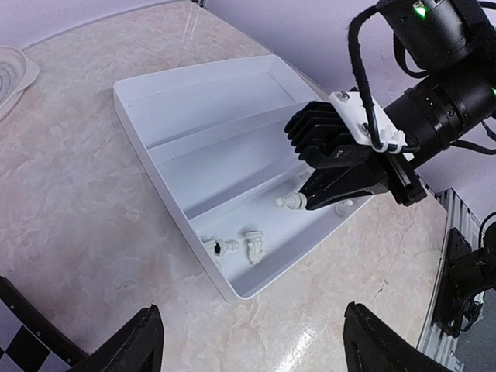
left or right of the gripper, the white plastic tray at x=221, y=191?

Left

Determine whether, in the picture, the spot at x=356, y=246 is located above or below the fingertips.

Above

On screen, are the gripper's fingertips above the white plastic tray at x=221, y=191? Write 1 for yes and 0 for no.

0

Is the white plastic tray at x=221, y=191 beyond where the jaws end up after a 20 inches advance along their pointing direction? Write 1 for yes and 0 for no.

0

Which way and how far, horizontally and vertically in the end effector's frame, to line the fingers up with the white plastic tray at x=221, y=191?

Left: 1.1 inches; down: 1.7 inches

